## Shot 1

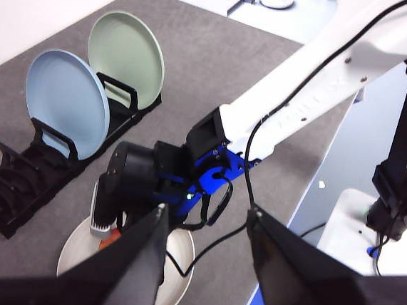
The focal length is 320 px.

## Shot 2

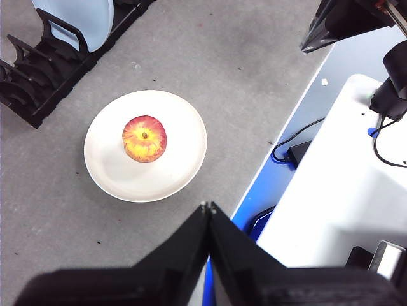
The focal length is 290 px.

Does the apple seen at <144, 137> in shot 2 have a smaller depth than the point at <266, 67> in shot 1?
Yes
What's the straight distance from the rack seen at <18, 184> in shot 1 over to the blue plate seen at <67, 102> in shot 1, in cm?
16.9 cm
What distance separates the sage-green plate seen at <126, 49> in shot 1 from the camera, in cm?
68.1 cm
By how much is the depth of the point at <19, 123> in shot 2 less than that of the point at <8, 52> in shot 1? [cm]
31.2 cm
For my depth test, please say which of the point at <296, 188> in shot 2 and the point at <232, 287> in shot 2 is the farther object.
The point at <296, 188> in shot 2
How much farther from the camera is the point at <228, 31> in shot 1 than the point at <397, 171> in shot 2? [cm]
48.3 cm
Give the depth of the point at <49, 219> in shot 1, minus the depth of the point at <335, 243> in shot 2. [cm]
12.5 cm
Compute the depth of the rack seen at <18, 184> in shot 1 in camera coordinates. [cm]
56.9 cm
